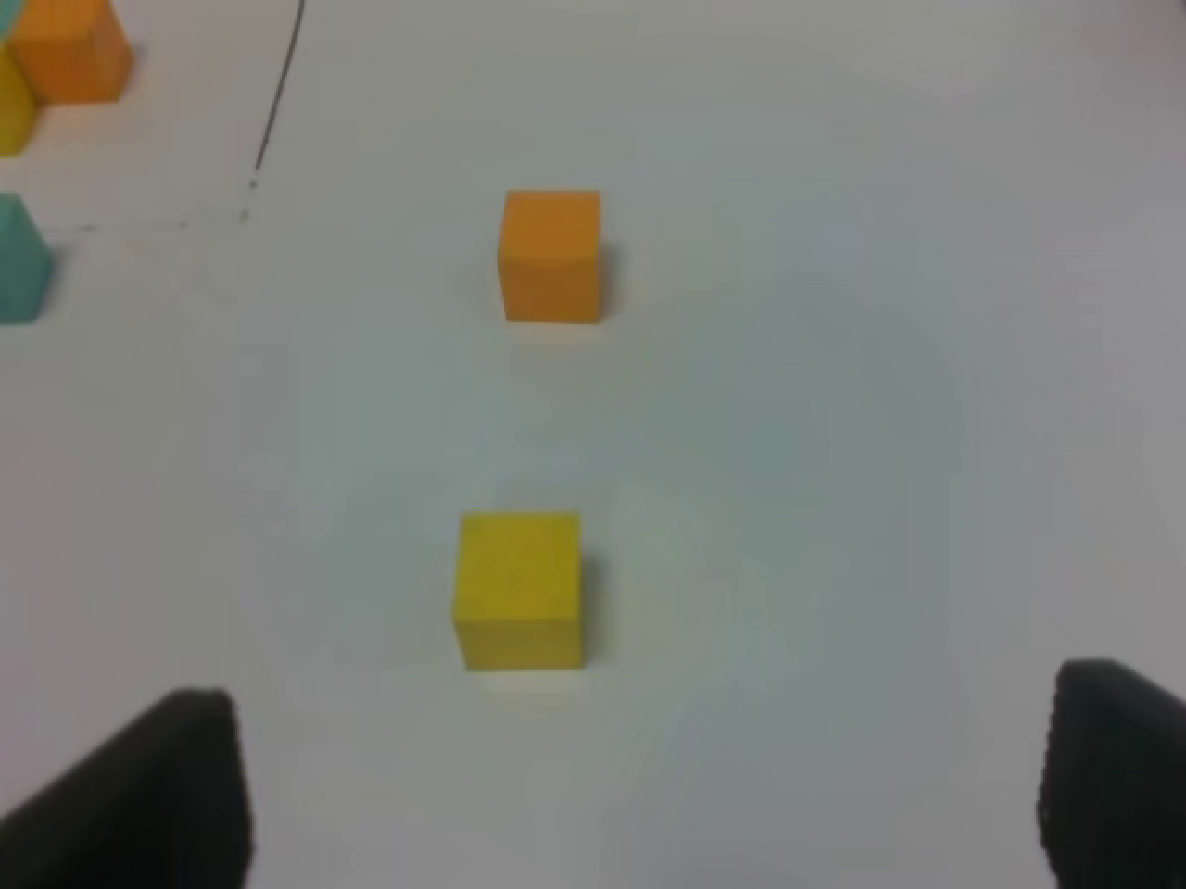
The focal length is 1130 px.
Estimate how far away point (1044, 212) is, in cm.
51.9
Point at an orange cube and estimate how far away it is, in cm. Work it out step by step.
Pixel: (551, 254)
Edges: (550, 191), (550, 321)
Apparent size = 321 - 191 = 130 px
Real size: about 5.1 cm
Depth = focal length * real size / apparent size = 1130 * 5.1 / 130 = 44.3 cm
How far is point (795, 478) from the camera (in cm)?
42.4
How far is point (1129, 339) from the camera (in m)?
0.472
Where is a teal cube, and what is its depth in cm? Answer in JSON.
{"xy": [17, 258], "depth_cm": 44.9}
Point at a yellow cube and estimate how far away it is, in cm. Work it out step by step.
Pixel: (521, 588)
Edges: (516, 511), (519, 668)
Apparent size = sqrt((519 - 516)^2 + (668 - 511)^2) = 157 px
Real size: about 5.1 cm
Depth = focal length * real size / apparent size = 1130 * 5.1 / 157 = 36.7 cm
